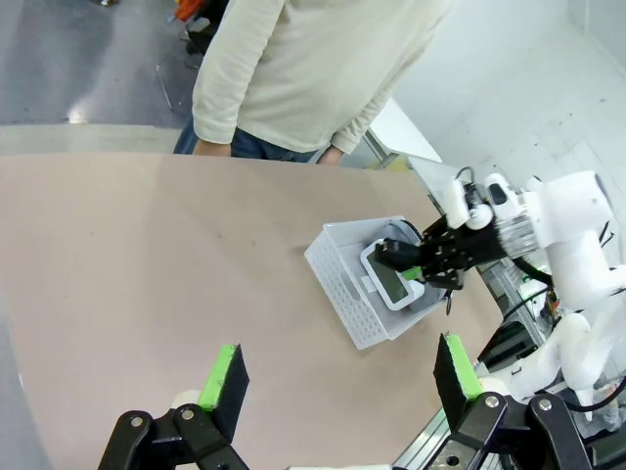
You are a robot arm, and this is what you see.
- estimated depth of the surface at (x=478, y=72): 2.49 m
- distance from camera to the surface at (x=85, y=233): 0.38 m
- the surface at (x=468, y=105) camera range: 2.84 m
- the surface at (x=215, y=433) depth estimate: 0.09 m
- estimated depth of the surface at (x=595, y=155): 2.25 m
